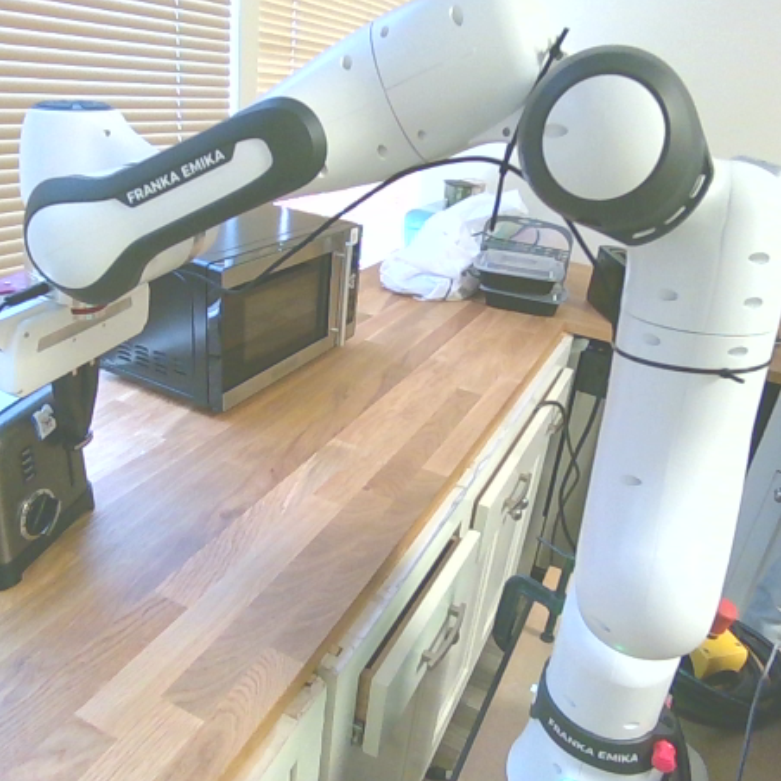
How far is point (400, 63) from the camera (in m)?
0.456
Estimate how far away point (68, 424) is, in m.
0.749
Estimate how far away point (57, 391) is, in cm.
72.2
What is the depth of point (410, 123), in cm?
47.2
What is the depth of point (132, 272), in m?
0.522
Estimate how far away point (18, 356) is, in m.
0.614
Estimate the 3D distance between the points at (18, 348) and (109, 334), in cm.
12.8
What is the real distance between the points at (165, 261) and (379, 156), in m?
0.207
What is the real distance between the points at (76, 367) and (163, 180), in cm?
30.6
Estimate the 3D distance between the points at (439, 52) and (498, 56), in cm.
3.8
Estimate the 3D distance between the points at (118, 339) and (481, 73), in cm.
49.4
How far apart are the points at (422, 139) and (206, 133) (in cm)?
15.0
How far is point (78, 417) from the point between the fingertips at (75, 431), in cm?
3.1
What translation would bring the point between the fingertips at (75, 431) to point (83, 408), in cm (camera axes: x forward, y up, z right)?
-1.6, 2.6, 1.7
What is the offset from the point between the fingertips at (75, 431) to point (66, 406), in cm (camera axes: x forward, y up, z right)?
-3.4, 2.8, 0.6
